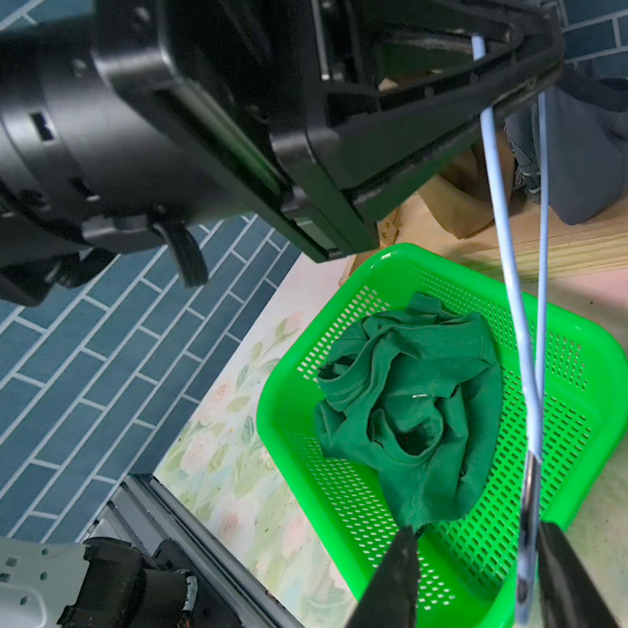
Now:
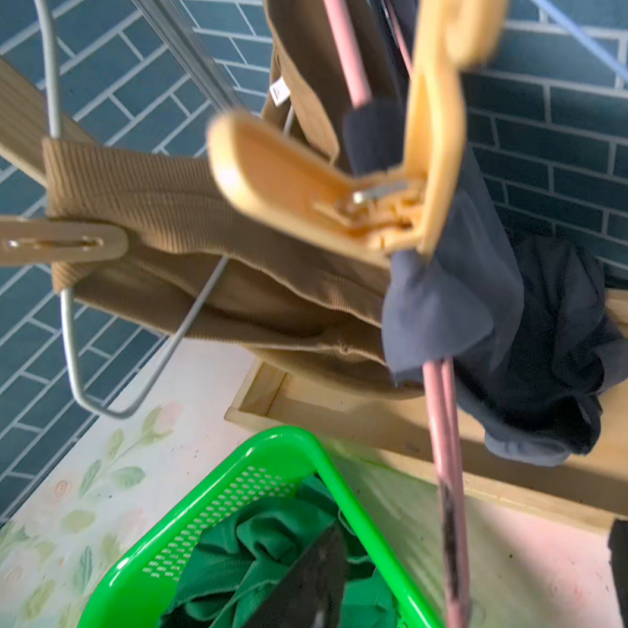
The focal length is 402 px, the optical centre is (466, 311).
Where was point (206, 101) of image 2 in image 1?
hidden
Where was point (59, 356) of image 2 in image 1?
[209, 298]
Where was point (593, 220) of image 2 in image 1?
[607, 36]
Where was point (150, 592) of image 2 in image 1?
[304, 391]
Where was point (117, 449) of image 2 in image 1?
[259, 353]
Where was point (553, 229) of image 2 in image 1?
[576, 69]
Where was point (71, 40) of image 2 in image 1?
hidden
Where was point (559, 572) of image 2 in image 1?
out of view
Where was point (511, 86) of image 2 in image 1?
out of view
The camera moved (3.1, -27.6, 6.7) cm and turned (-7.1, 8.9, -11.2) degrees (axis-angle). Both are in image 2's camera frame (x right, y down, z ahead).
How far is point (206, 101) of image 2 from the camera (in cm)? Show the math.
Match in image 1: hidden, so can't triangulate
Depth ≈ 63.9 cm
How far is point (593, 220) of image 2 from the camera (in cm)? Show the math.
Match in image 1: (607, 36)
Lens distortion: small, but non-square pixels can throw off triangulation
Depth ≈ 44.8 cm
